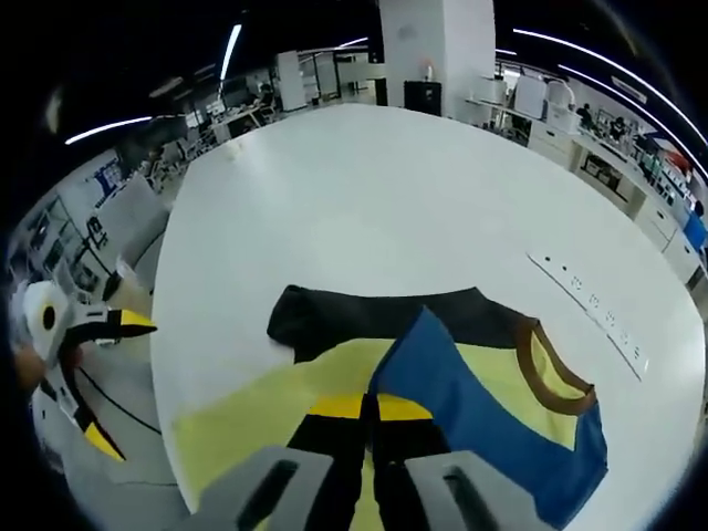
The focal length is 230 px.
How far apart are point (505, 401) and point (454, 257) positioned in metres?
0.193

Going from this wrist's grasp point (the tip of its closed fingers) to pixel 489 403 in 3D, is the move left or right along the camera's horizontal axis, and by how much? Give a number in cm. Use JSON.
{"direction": "right", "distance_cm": 10.4}

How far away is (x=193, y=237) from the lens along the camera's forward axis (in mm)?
411

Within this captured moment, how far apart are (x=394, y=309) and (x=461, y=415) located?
0.132 metres

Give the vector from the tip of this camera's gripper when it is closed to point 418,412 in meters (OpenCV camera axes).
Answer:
(0.011, -0.002, -0.041)

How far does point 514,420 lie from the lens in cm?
16.0

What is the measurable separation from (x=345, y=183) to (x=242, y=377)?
40.0 centimetres

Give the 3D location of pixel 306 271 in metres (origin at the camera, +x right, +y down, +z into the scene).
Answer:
(-0.078, -0.019, 0.308)

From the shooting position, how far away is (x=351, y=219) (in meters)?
0.368

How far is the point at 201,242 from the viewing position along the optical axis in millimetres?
390

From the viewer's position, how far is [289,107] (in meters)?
4.298

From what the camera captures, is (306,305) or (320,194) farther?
(320,194)

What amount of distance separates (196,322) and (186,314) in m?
0.034

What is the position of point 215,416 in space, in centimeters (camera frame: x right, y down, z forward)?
(-16.6, 14.5, 19.0)

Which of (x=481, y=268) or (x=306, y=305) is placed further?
(x=481, y=268)

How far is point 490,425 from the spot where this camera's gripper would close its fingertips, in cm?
12.9

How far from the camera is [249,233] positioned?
379 millimetres

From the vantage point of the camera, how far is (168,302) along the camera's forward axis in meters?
0.302

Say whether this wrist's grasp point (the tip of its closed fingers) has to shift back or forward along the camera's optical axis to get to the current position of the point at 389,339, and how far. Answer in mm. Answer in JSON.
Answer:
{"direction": "forward", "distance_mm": 96}

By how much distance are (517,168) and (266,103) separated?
5311 mm

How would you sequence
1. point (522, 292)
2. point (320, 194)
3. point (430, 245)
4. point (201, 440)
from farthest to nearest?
point (320, 194) → point (430, 245) → point (522, 292) → point (201, 440)

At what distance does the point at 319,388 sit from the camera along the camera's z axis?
8.07 inches

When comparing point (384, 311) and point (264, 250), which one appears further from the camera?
point (264, 250)

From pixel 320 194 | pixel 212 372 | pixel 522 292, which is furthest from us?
pixel 320 194

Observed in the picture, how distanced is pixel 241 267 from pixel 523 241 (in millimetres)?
448

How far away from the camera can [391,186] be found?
1.389ft

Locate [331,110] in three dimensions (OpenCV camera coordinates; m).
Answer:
(-0.209, -1.085, 1.136)
